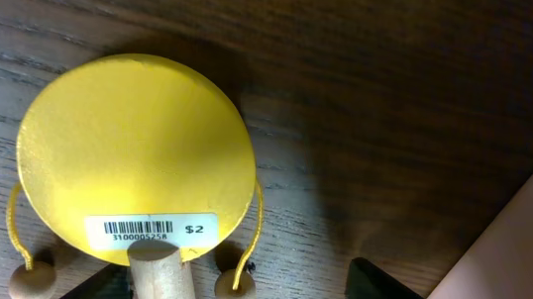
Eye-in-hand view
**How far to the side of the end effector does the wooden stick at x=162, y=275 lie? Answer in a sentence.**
The sideways correction needed to align the end effector with the wooden stick at x=162, y=275 is 0.017m to the left.

